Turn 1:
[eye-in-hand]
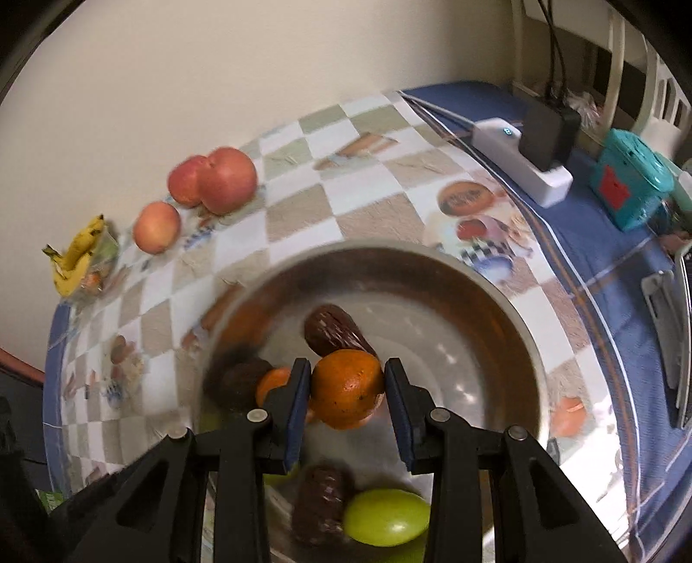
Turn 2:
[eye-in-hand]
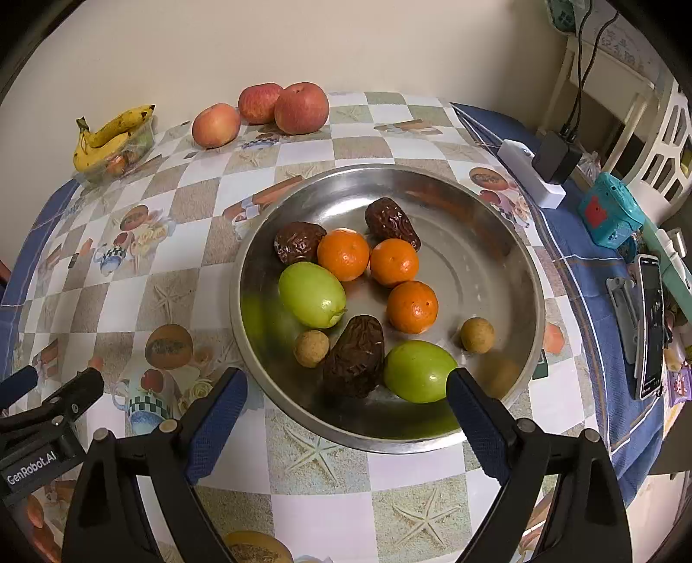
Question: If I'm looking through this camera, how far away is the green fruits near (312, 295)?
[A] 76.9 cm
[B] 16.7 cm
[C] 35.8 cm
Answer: B

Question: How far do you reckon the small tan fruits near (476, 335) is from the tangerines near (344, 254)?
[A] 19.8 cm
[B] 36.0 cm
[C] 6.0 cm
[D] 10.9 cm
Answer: D

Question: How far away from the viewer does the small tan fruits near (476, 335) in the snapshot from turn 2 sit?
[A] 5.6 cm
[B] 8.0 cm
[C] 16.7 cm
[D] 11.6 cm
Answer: C

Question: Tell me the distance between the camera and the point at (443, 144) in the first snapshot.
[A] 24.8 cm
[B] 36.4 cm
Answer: A

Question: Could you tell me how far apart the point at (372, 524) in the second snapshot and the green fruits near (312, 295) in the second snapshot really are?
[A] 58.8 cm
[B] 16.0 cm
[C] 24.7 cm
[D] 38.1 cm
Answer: B

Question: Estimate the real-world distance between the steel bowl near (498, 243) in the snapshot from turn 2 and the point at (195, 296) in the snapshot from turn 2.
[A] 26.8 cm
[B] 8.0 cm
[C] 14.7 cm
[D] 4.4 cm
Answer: A

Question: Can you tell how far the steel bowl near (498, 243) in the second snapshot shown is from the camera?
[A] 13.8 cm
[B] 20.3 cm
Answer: B

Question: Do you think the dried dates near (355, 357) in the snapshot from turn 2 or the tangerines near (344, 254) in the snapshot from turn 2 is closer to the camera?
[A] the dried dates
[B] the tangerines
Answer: A

